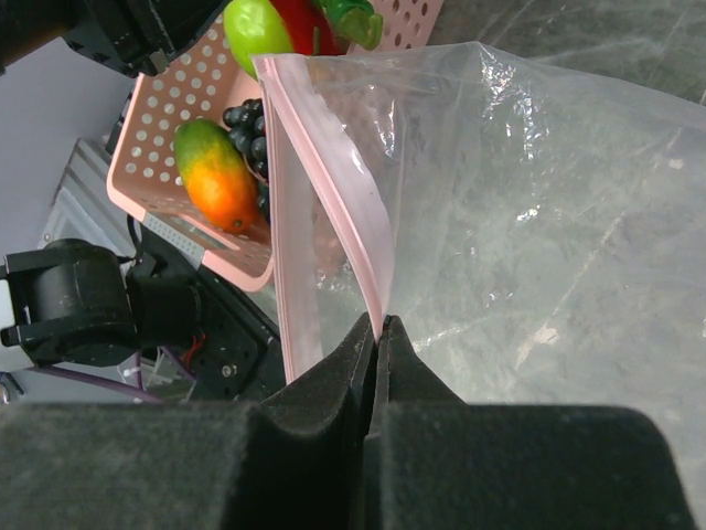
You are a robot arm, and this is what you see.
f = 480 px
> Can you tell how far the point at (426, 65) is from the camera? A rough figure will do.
roughly 332 millimetres
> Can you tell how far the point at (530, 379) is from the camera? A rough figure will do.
roughly 294 millimetres
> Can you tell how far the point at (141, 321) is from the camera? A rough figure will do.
roughly 406 millimetres
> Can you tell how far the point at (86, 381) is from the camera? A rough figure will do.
roughly 532 millimetres
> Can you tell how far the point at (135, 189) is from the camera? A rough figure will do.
roughly 441 millimetres
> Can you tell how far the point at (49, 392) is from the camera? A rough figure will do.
roughly 615 millimetres
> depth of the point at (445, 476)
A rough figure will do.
roughly 30 millimetres
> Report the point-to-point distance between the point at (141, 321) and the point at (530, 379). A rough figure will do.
roughly 305 millimetres
